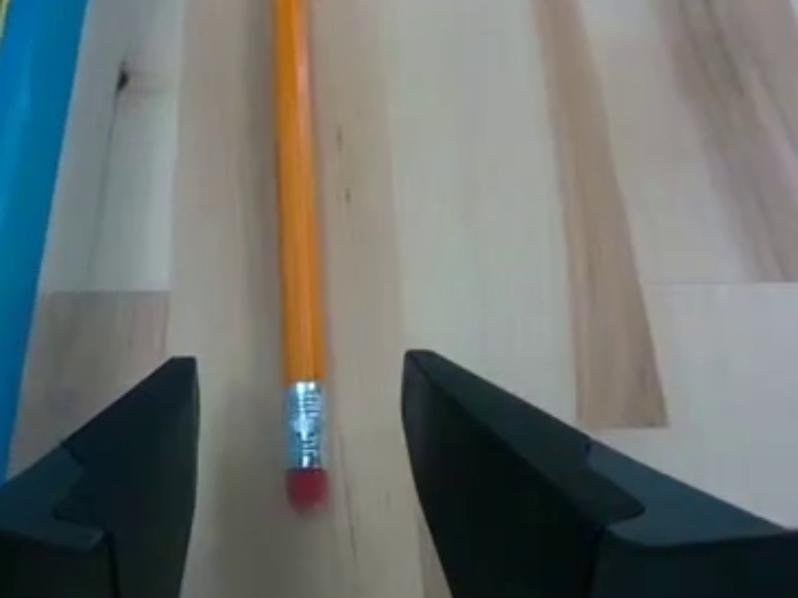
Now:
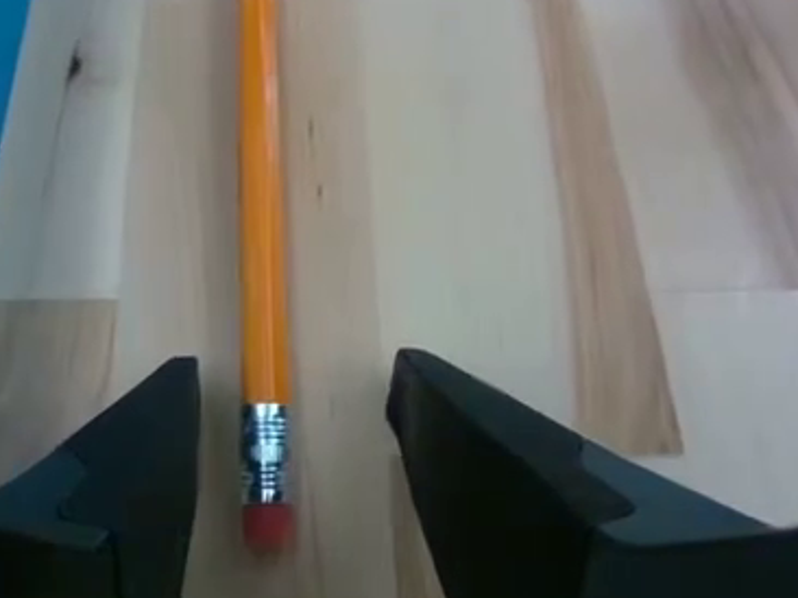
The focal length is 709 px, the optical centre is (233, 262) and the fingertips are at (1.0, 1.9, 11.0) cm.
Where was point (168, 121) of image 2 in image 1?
[210, 129]
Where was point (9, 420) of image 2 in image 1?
[75, 400]
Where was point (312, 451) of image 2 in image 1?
[345, 423]
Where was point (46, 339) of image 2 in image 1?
[107, 327]
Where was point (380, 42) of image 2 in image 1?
[400, 58]
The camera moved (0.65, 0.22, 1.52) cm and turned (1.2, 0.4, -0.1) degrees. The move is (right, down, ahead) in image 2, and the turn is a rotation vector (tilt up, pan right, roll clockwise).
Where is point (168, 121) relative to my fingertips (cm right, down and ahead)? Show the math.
Match in image 1: (210, 129)
Lens distortion: small
Without the rotation = (210, 129) rotated by (-1.2, -0.4, 0.1) degrees = (205, 144)
Disparity in x = 205 - 168 = 37 px
Pixels from centre = 205 - 233 = -28 px
Depth = (focal length * move right - pixels from centre * move ahead) / disparity = (709 * 0.65 - (-28) * 1.52) / 37 = (460.85 - (-42.56)) / 37 = 503.41 / 37 = 13.6 cm
Right of the camera = (x - centre x) * depth / focal length = (168 - 233) * 13.6 / 709 = -1.2 cm
Down from the camera = (y - centre y) * depth / focal length = (121 - 262) * 13.6 / 709 = -2.7 cm
Offset = (right, down, depth) - fingertips = (-1.2, -2.7, 13.6) - (1.0, 1.9, 11.0) = (-2.2, -4.6, 2.6) cm
Between the fingers? no
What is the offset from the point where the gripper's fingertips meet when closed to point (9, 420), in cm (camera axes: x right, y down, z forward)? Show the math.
Match in image 1: (75, 400)
Lens distortion: small
Without the rotation = (75, 400) rotated by (-1.2, -0.4, 0.1) degrees = (69, 415)
Disparity in x = 69 - 9 = 60 px
Pixels from centre = 69 - 233 = -164 px
Depth = (focal length * move right - pixels from centre * move ahead) / disparity = (709 * 0.65 - (-164) * 1.52) / 60 = (460.85 - (-249.28)) / 60 = 710.13 / 60 = 11.8 cm
Right of the camera = (x - centre x) * depth / focal length = (9 - 233) * 11.8 / 709 = -3.7 cm
Down from the camera = (y - centre y) * depth / focal length = (420 - 262) * 11.8 / 709 = 2.6 cm
Offset = (right, down, depth) - fingertips = (-3.7, 2.6, 11.8) - (1.0, 1.9, 11.0) = (-4.7, 0.7, 0.8) cm
Between the fingers? maybe
